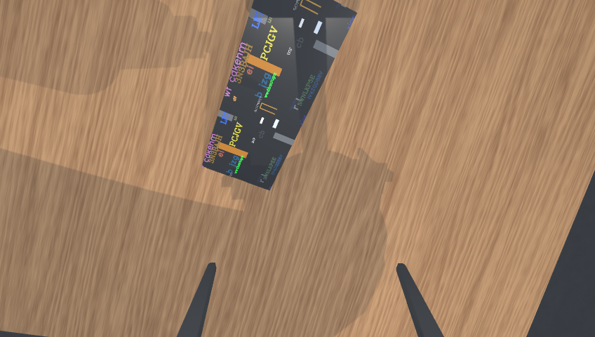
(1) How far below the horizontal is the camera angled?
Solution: 77°
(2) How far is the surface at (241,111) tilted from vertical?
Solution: 64°
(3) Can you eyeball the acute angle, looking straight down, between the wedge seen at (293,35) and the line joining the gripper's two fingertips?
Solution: 69°
